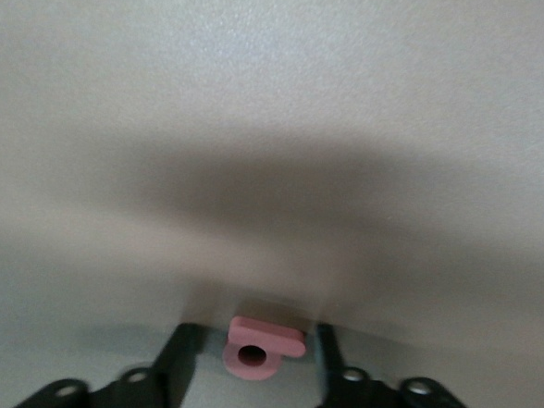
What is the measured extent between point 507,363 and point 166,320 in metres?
0.15

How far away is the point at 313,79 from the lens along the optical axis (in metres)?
0.12

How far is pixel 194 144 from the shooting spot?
0.432 ft

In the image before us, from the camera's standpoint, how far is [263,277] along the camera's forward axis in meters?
0.15

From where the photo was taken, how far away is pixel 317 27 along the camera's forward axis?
12.0 centimetres

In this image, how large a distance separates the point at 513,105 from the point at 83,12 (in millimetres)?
152

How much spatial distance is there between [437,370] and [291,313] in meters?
0.07

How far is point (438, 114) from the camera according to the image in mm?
127

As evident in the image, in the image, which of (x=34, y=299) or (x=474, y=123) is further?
(x=34, y=299)

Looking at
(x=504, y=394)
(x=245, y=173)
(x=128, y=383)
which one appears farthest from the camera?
(x=504, y=394)

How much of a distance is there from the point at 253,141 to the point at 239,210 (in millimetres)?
27

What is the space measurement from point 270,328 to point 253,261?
2.9cm

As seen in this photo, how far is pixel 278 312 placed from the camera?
150mm

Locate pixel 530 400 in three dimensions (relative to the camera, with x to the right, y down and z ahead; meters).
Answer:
(0.117, 0.089, 0.159)

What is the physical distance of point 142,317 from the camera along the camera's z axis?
0.501 ft

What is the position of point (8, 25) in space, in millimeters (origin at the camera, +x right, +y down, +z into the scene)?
(-89, -60, 122)

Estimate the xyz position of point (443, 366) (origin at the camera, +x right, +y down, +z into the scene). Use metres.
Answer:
(0.076, 0.072, 0.156)

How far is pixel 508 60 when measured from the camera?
0.12 metres

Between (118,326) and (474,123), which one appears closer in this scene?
(474,123)

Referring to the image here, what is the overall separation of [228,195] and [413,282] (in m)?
0.08

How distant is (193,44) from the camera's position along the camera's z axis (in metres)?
0.12

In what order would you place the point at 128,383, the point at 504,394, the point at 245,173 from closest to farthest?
the point at 128,383 < the point at 245,173 < the point at 504,394
